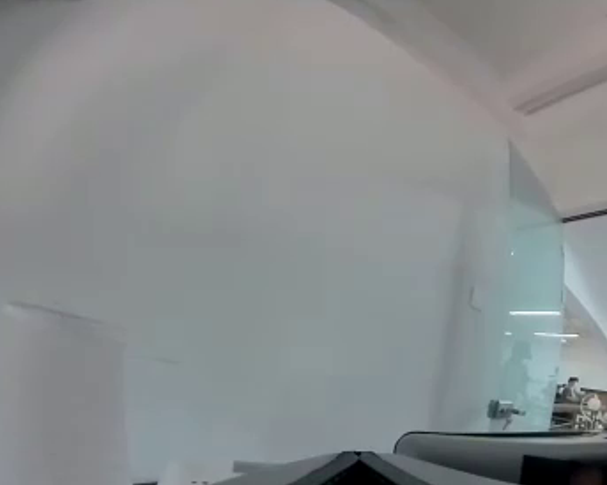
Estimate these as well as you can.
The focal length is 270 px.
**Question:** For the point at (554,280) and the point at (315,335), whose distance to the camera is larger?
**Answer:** I'd go with the point at (554,280).

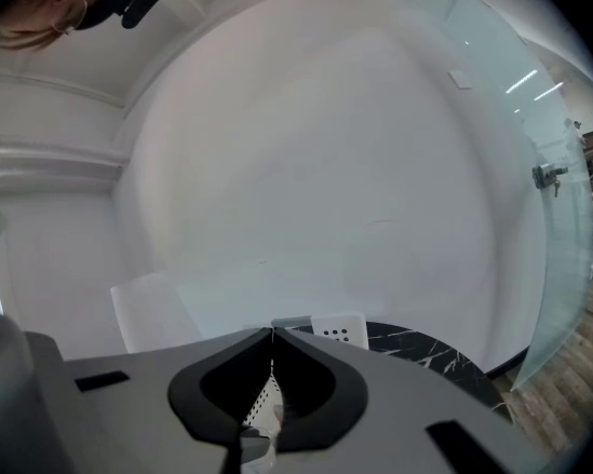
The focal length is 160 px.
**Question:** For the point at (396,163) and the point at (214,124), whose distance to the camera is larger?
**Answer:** I'd go with the point at (214,124).

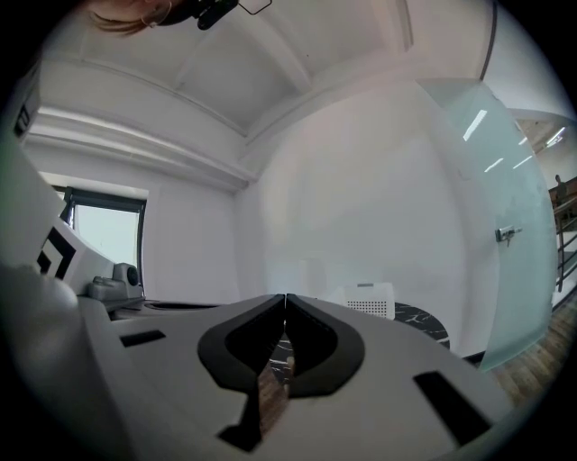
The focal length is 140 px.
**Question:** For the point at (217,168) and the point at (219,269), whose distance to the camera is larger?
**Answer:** I'd go with the point at (219,269).

